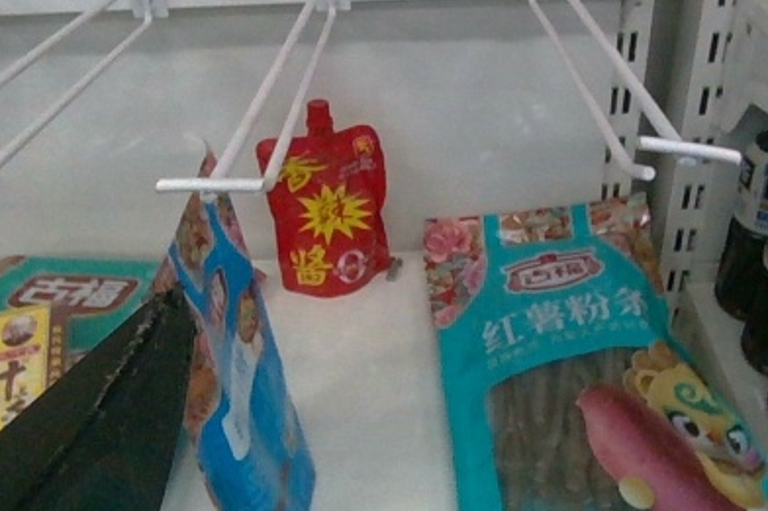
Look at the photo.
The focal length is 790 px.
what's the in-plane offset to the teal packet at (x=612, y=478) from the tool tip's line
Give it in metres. 0.093 right, 0.329 down
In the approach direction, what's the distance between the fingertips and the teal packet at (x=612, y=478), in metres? 0.220
